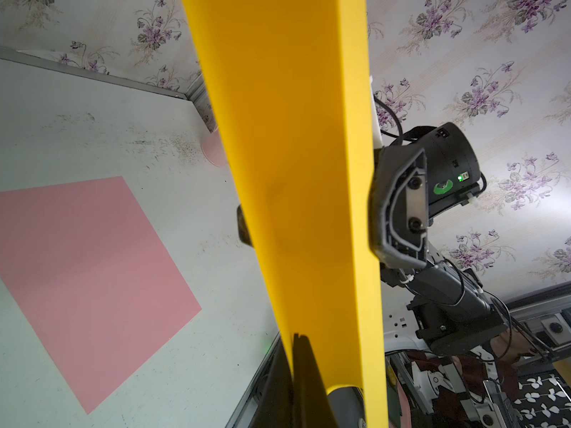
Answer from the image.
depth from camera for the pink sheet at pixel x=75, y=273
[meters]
roughly 0.368 meters
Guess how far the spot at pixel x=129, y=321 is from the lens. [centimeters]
roughly 39.2 centimeters
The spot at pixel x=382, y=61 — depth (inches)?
roughly 25.3 inches
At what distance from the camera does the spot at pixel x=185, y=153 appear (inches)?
roughly 26.5 inches
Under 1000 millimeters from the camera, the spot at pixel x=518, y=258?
yep
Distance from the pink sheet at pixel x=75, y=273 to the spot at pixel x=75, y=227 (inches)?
roughly 2.8 inches
